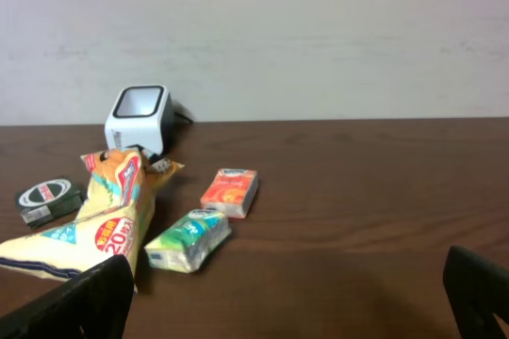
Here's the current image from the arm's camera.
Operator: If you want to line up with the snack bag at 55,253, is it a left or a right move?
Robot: left
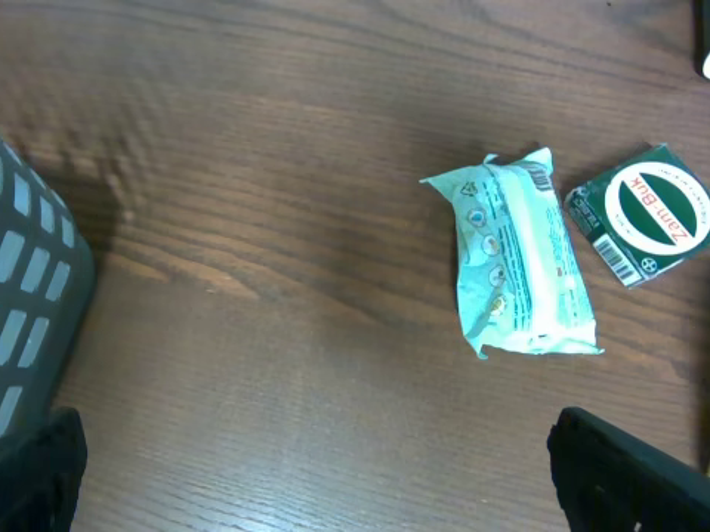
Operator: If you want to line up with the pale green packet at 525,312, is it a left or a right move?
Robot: right
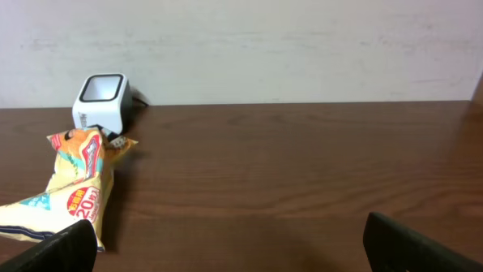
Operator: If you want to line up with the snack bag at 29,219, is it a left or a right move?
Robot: left
